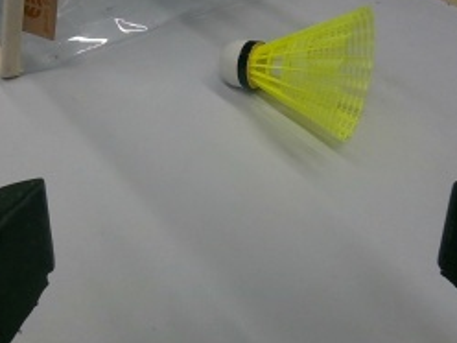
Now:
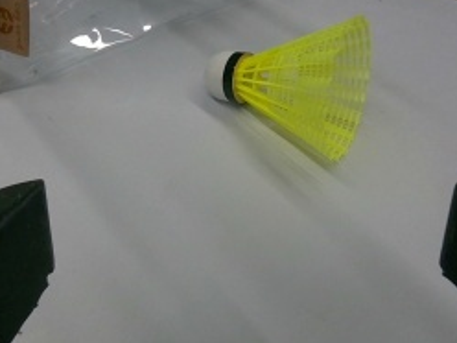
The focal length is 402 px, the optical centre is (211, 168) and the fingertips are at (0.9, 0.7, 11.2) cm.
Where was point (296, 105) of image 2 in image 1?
[305, 89]
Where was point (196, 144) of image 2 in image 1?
[212, 125]
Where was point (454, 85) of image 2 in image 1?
[450, 81]
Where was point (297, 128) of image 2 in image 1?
[307, 110]
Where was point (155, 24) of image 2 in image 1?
[169, 17]
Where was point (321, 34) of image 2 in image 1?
[330, 23]
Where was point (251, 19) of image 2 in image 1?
[258, 15]
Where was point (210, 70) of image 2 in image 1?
[226, 57]
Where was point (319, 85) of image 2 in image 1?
[327, 72]
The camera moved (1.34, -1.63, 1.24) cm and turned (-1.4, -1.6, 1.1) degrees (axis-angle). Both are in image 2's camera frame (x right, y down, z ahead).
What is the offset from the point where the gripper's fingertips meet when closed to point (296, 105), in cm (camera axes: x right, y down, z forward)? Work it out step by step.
In image 1: (305, 89)
Lens distortion: small
Corrected for the turn = (305, 89) rotated by (1.4, 1.6, -1.1) degrees = (316, 76)
Disparity in y = 76 - 105 = -29 px
Pixels from centre = 76 - 168 = -92 px
Depth = (focal length * move down - pixels from centre * move ahead) / disparity = (402 * (-1.63) - (-92) * 1.24) / (-29) = (-655.26 - (-114.08)) / (-29) = -541.18 / (-29) = 18.7 cm
Right of the camera = (x - centre x) * depth / focal length = (296 - 211) * 18.7 / 402 = 4.0 cm
Down from the camera = (y - centre y) * depth / focal length = (105 - 168) * 18.7 / 402 = -2.9 cm
From the fingertips = (right, down, depth) - fingertips = (4.0, -2.9, 18.7) - (0.9, 0.7, 11.2) = (3.1, -3.6, 7.5) cm
Between the fingers? no
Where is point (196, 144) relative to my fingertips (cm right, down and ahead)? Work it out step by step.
In image 1: (212, 125)
Lens distortion: small
Corrected for the turn = (212, 125) rotated by (1.4, 1.6, -1.1) degrees = (222, 115)
Disparity in y = 115 - 144 = -29 px
Pixels from centre = 115 - 168 = -53 px
Depth = (focal length * move down - pixels from centre * move ahead) / disparity = (402 * (-1.63) - (-53) * 1.24) / (-29) = (-655.26 - (-65.72)) / (-29) = -589.54 / (-29) = 20.3 cm
Right of the camera = (x - centre x) * depth / focal length = (196 - 211) * 20.3 / 402 = -0.8 cm
Down from the camera = (y - centre y) * depth / focal length = (144 - 168) * 20.3 / 402 = -1.2 cm
From the fingertips = (right, down, depth) - fingertips = (-0.8, -1.2, 20.3) - (0.9, 0.7, 11.2) = (-1.7, -1.9, 9.1) cm
Between the fingers? no
